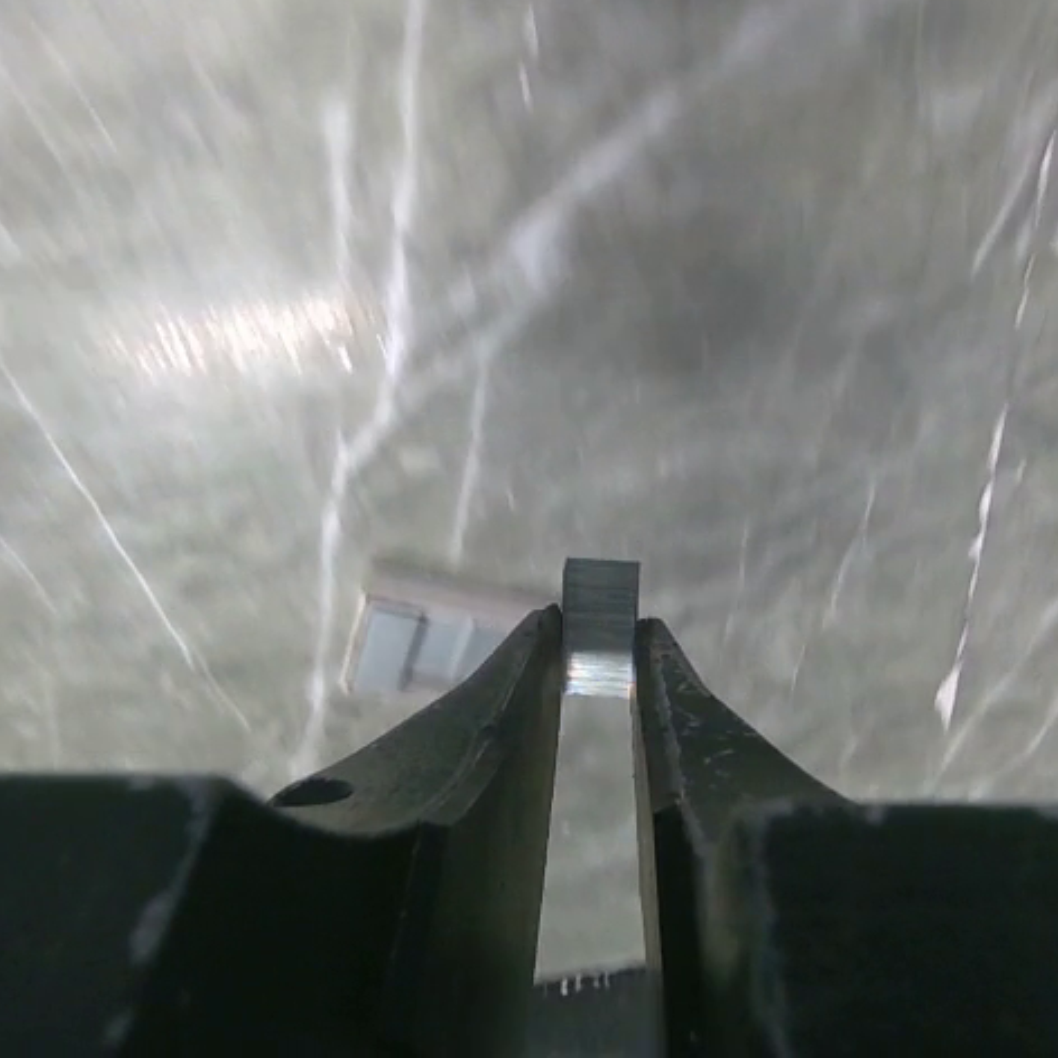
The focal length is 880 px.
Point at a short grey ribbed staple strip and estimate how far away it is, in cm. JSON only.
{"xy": [599, 588], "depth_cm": 14.8}
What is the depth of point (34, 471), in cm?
19.2
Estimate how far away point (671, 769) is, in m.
0.082
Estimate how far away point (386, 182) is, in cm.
17.2
